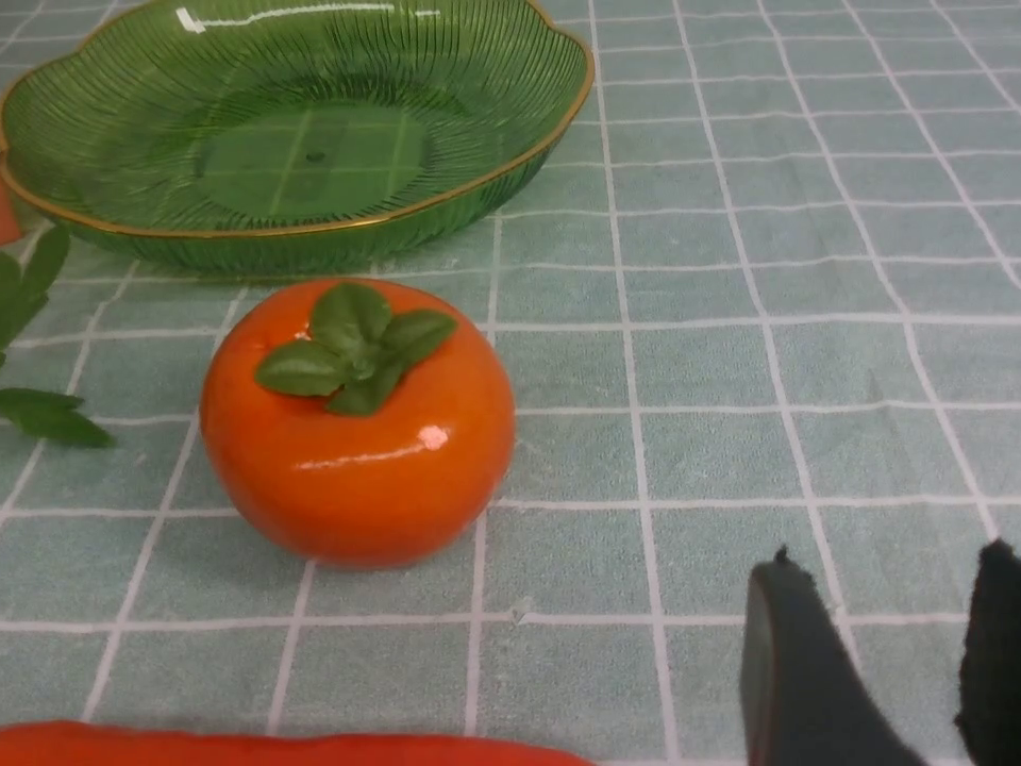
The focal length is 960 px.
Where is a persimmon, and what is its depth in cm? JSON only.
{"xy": [356, 426], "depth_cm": 24.1}
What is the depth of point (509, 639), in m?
0.258
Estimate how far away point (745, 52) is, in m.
0.511
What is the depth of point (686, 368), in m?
0.331
